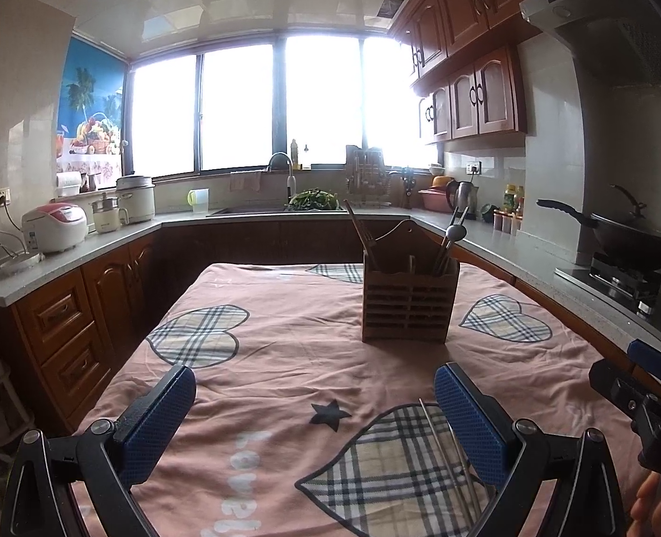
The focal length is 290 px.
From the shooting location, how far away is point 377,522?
0.166m

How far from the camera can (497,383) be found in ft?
1.066

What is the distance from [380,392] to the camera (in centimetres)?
33.0

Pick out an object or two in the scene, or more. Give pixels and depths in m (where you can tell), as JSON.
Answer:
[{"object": "chopsticks", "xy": [446, 460], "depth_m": 0.227}, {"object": "slatted wooden utensil holder", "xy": [408, 303], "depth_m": 0.429}, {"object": "stove", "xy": [624, 283]}, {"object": "pink cloth", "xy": [279, 350], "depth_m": 0.414}]

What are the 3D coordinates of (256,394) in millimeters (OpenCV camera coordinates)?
(-86, 149, 315)

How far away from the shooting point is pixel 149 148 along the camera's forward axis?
6.538 ft

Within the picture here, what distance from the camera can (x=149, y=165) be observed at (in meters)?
2.034

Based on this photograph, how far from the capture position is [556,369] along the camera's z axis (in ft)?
1.048

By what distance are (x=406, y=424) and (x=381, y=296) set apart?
7.86 inches

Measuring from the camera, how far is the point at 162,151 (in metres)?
2.018

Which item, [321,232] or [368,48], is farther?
[368,48]

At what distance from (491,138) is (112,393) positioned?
1.683 metres

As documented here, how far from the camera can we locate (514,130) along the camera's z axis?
934 mm

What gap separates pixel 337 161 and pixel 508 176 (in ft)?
4.187

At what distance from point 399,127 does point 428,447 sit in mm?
2362

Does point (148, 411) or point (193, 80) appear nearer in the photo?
point (148, 411)

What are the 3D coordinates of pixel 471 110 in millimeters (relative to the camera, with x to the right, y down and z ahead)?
(738, -816, 1222)

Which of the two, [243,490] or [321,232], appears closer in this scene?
[243,490]
